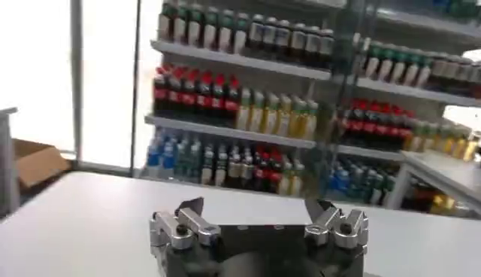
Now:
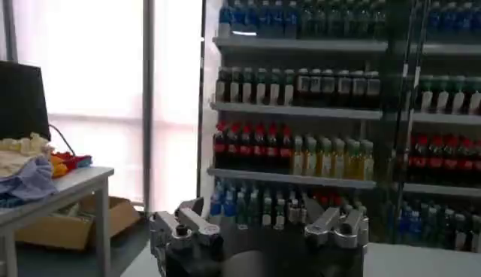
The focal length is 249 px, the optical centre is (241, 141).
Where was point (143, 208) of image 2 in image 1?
[73, 157]
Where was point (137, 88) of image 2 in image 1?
[61, 12]
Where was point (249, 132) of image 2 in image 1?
[194, 80]
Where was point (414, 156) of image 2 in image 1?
[352, 120]
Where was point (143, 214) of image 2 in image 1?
[73, 163]
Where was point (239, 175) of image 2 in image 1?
[180, 126]
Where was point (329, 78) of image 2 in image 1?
[284, 30]
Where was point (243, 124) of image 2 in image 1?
[188, 70]
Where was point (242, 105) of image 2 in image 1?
[187, 48]
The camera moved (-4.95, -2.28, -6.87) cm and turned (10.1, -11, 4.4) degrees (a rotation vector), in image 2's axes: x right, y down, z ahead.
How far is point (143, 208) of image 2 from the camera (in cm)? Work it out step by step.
Match in image 1: (73, 157)
Lens distortion: small
Without the rotation = (73, 157) rotated by (-10.1, 11, -4.4) degrees = (135, 209)
Disparity in x = 135 - 143 = -8 px, too small to triangulate
Estimated depth ~ 210.3 cm
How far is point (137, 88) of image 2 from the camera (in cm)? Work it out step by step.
Match in image 1: (61, 12)
Lens distortion: small
Without the rotation = (61, 12) rotated by (-10.1, 11, -4.4) degrees = (128, 84)
Disparity in x = 128 - 137 = -9 px, too small to triangulate
Estimated depth ~ 202.4 cm
